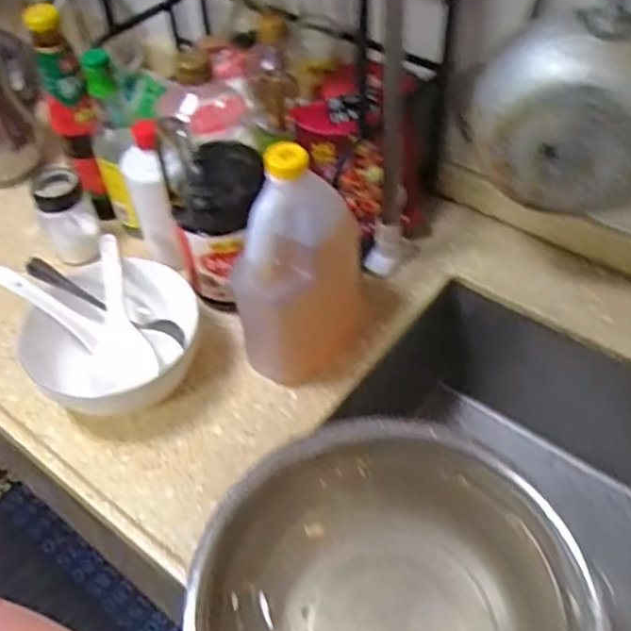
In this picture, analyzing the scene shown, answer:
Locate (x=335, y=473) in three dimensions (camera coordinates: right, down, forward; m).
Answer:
(0.017, 0.136, 0.597)

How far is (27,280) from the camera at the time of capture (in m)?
0.739

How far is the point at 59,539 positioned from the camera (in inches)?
60.20

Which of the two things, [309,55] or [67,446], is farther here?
[309,55]

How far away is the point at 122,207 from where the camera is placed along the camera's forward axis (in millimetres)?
896

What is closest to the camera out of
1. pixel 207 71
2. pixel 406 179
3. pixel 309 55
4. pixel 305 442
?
pixel 305 442

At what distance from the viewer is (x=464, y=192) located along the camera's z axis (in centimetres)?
87.0

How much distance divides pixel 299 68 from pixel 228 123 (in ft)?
0.382

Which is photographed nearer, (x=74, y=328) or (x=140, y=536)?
(x=140, y=536)

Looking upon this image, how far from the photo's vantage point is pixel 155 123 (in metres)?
0.711

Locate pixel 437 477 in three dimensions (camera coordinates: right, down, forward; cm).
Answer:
(10.5, 14.0, 60.4)

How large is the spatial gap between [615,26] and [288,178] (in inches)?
11.82

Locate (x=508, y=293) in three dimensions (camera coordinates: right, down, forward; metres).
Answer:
(0.224, -0.025, 0.809)

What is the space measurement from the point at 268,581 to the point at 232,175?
0.377m

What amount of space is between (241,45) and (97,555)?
109.2cm

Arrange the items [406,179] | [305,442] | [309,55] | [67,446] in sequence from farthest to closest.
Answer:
[406,179] → [309,55] → [67,446] → [305,442]

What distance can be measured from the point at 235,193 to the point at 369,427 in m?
0.268

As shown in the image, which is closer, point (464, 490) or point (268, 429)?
point (464, 490)

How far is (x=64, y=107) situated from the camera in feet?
2.734

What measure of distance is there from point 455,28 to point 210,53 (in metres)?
0.302

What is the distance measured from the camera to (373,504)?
60.1cm

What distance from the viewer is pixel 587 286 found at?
806 mm

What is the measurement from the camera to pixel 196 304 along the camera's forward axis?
80.9 cm
